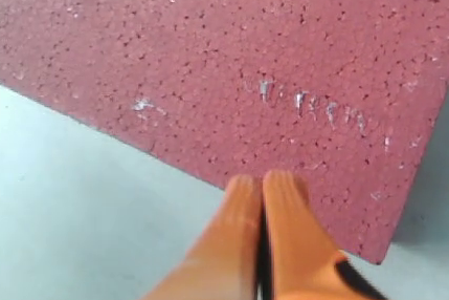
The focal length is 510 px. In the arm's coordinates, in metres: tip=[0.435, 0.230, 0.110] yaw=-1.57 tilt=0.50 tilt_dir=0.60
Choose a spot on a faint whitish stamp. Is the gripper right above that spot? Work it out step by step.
Faint whitish stamp: at (316, 107)
Going straight down, the gripper lands at: (322, 174)
Error right in the image ≈ -0.002 m
Error up in the image ≈ 0.024 m
Image right, in the arm's axes = (cos(yaw), sin(yaw)) = (cos(-1.57), sin(-1.57)) = (0.001, -1.000)
Image up, in the arm's axes = (-sin(yaw), cos(yaw)) = (1.000, 0.001)
Move = error right × image right + error up × image up = -0.002 × (0.001, -1.000) + 0.024 × (1.000, 0.001) = (0.024, 0.002) m
New position = tip + move = (0.435, 0.230) + (0.024, 0.002) = (0.459, 0.232) m
Length of the move = √(0.024² + 0.002²) = 0.024 m
Lined up (within 0.02 m)? 0.024 ≥ 0.02, so no
